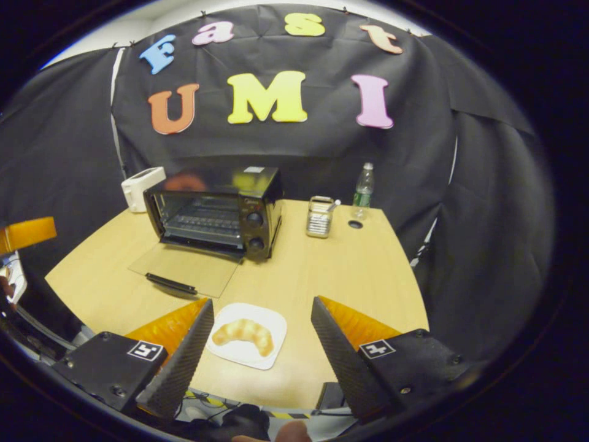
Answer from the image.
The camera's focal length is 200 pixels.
**Question:** Does the camera see the spot at pixel (152, 170) at a greater distance than the spot at pixel (299, 324)?
**Answer:** Yes.

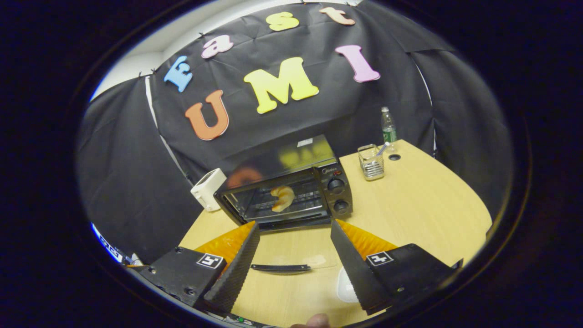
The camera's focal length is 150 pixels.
**Question:** Does the camera see the spot at pixel (407, 156) at a greater distance than the spot at pixel (334, 178)?
**Answer:** Yes.

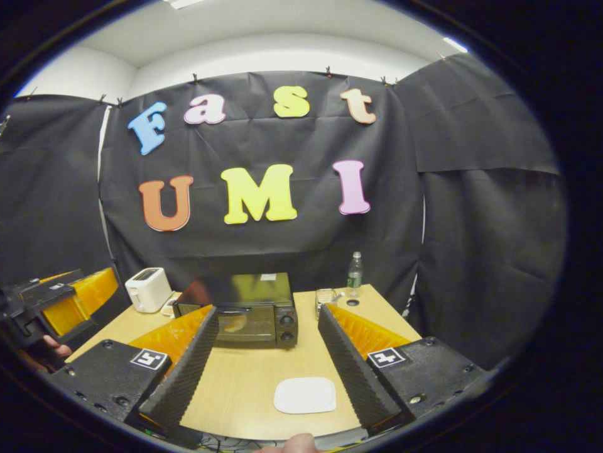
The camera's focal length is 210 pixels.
**Question:** Does the camera see the spot at pixel (309, 117) at a greater distance than the spot at pixel (289, 344)?
**Answer:** Yes.

